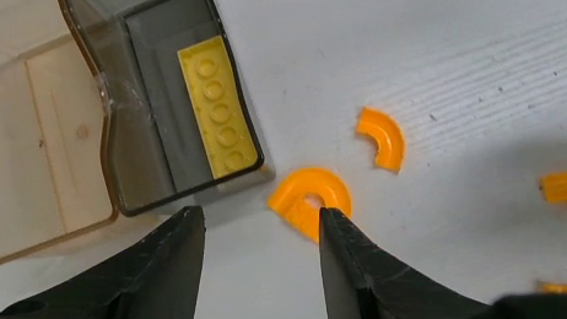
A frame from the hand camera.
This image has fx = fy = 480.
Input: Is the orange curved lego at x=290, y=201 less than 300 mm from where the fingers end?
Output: yes
